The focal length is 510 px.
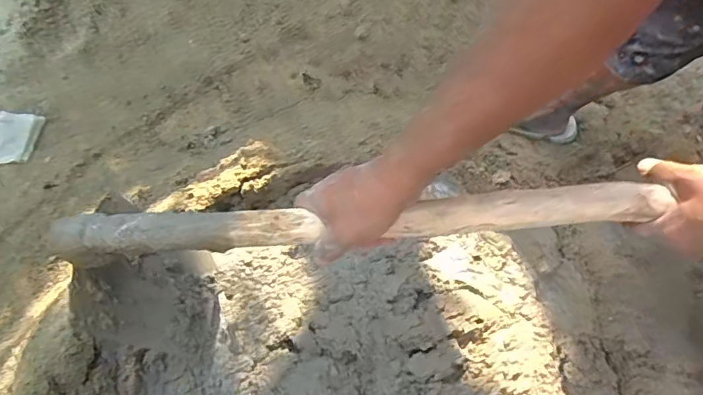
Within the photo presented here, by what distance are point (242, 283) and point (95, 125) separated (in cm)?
63.5

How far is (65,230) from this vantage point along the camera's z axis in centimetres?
56.1

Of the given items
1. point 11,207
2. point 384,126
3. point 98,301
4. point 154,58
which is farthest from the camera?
point 154,58

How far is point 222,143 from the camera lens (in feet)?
3.717

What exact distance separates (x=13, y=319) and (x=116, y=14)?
0.793 m

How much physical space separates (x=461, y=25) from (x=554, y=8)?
2.880ft

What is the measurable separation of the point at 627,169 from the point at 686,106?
0.221m

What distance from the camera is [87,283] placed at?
60.7cm

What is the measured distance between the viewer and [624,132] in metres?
1.071

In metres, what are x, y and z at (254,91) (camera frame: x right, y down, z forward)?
(-0.229, -0.250, 1.209)

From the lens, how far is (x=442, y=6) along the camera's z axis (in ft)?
3.814

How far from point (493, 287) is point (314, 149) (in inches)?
15.00

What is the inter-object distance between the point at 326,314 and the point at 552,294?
0.353 metres

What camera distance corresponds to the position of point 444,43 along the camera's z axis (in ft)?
3.846

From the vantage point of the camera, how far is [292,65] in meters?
1.238

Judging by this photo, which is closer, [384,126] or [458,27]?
[384,126]

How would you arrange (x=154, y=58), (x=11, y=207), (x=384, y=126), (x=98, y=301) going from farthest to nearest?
(x=154, y=58) > (x=11, y=207) > (x=384, y=126) > (x=98, y=301)

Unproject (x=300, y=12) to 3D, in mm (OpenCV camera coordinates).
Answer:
(-125, -451, 1254)

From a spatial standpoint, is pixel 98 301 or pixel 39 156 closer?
pixel 98 301

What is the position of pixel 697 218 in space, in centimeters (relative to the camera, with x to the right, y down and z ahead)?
(28.9, 1.8, 42.9)

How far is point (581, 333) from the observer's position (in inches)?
29.72

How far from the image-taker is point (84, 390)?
703 millimetres

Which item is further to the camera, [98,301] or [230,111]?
[230,111]
